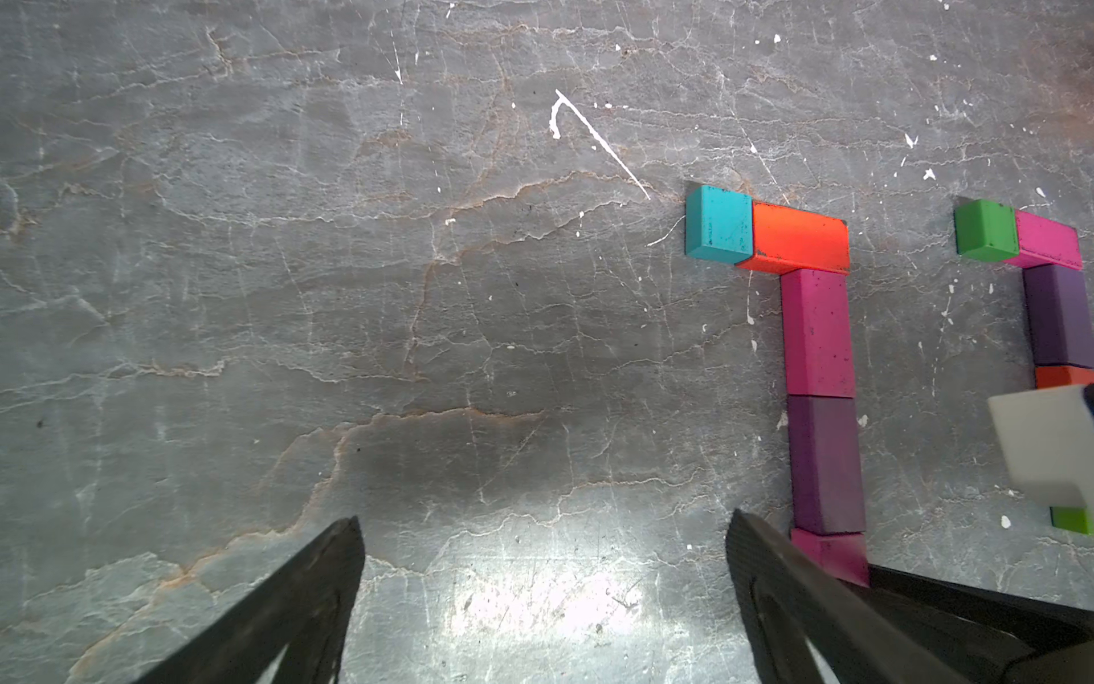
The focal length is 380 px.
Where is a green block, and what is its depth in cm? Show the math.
Location: (986, 219)
Edges: (983, 199), (989, 261)
Size in pixels = sqrt((989 - 983)^2 + (261 - 199)^2) = 62 px
Actual size ≈ 3.7 cm
Depth = focal length * actual size / size in pixels = 380 * 3.7 / 62 = 22.7 cm
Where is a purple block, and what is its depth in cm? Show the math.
Location: (826, 471)
Edges: (791, 466), (859, 461)
Size in pixels = sqrt((859 - 791)^2 + (466 - 461)^2) = 68 px
Actual size ≈ 3.2 cm
Depth = focal length * actual size / size in pixels = 380 * 3.2 / 68 = 17.9 cm
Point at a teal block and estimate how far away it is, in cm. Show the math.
Location: (719, 210)
Edges: (685, 224), (752, 224)
Size in pixels = 752 - 685 = 67 px
Actual size ≈ 3.3 cm
Depth = focal length * actual size / size in pixels = 380 * 3.3 / 67 = 18.7 cm
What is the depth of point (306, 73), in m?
0.167
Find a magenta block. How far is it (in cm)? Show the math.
Location: (815, 290)
Edges: (812, 270), (821, 396)
Size in pixels = sqrt((821 - 812)^2 + (396 - 270)^2) = 126 px
Actual size ≈ 6.0 cm
Depth = focal length * actual size / size in pixels = 380 * 6.0 / 126 = 18.1 cm
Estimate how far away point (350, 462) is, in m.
0.149
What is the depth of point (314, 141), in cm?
16.4
